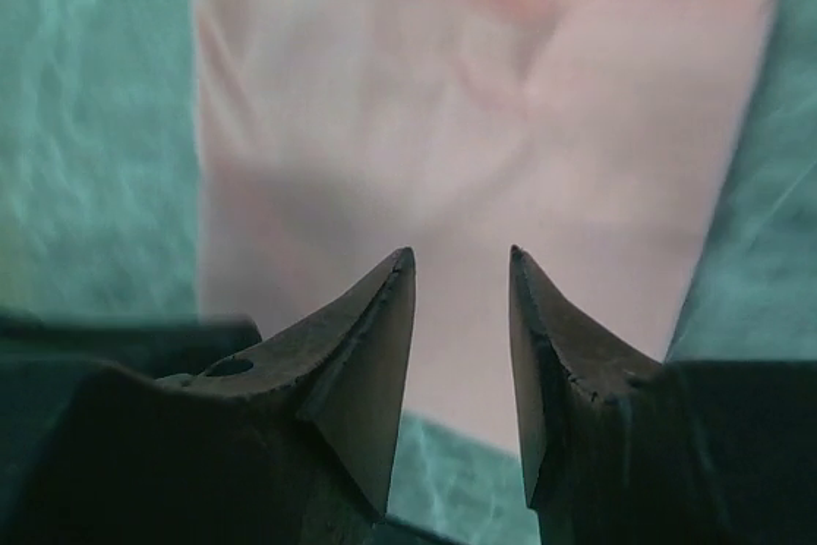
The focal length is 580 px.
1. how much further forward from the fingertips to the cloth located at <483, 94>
3.8 inches
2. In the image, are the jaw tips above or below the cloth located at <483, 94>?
below
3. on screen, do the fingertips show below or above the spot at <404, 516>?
above
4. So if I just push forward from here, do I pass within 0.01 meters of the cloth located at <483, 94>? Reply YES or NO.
NO
